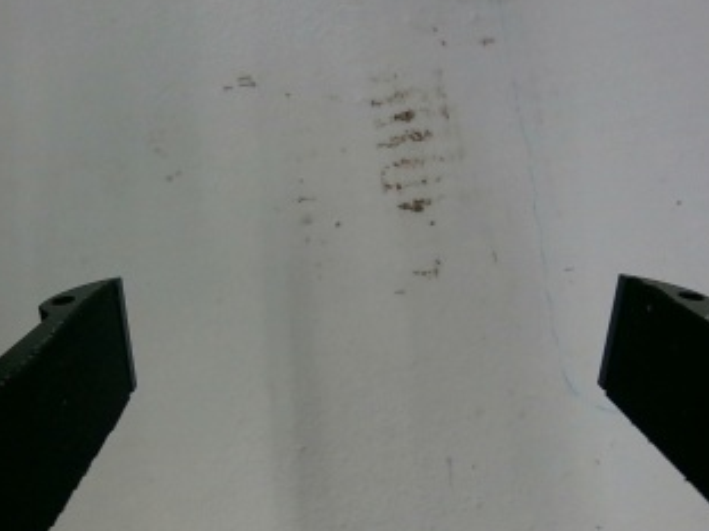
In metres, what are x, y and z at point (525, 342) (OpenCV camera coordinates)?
(0.084, 0.039, 0.254)

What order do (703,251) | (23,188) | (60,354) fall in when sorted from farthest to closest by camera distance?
(703,251), (23,188), (60,354)

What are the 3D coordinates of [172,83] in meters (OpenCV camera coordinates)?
(-0.089, -0.089, 0.235)

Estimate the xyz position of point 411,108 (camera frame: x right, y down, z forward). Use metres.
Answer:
(0.028, -0.079, 0.253)

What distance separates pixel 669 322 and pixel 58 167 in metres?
0.243

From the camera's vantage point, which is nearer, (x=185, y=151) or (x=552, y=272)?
(x=185, y=151)

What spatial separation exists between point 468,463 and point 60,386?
214 mm

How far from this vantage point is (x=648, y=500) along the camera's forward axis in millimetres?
259

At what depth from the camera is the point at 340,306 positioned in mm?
240

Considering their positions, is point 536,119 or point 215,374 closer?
point 215,374

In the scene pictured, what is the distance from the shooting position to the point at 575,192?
0.264m

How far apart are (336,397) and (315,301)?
0.153ft

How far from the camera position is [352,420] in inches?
9.35

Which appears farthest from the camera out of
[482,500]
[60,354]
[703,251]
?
[703,251]

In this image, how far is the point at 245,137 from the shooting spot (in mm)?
238

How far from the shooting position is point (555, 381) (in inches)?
10.06

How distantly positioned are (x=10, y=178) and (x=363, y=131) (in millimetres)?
171

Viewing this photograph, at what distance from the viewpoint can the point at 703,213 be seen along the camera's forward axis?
0.903 ft

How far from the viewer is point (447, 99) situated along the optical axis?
256 mm

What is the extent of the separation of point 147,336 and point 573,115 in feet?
0.793

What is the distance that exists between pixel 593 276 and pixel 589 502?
0.112 metres

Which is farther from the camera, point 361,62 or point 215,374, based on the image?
point 361,62

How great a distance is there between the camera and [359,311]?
24.2 centimetres
